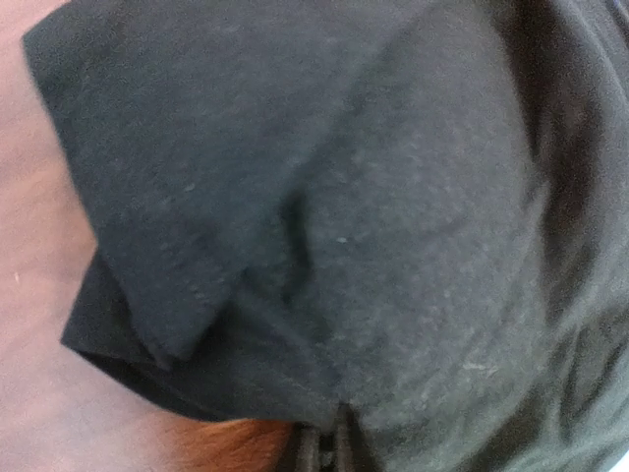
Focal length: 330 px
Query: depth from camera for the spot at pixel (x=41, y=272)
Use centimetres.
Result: 7.3 centimetres.
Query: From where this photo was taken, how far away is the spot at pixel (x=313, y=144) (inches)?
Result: 3.7 inches.
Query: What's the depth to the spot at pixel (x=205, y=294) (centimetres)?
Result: 8.5 centimetres.
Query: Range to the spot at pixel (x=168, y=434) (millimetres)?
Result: 82 millimetres.
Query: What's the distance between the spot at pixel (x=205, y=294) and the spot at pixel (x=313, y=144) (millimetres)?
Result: 52 millimetres.
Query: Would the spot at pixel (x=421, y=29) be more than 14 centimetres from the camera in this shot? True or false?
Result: False.
